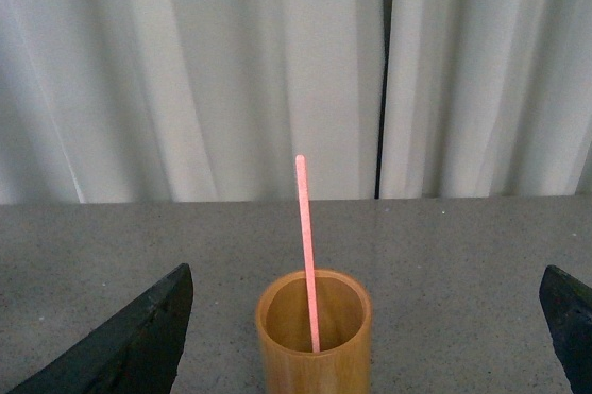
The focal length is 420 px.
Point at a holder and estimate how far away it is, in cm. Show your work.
Position in the image: (314, 366)
Opposite edges: (261, 349), (370, 349)
Size in pixels = 370 - 261 = 109 px
True size ≈ 7.1 cm
Depth = focal length · true size / size in pixels = 420 · 7.1 / 109 = 27.4 cm
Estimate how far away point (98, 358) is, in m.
0.069
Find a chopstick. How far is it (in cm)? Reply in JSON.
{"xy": [305, 239], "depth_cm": 31.0}
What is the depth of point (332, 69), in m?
0.548
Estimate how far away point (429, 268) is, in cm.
51.6
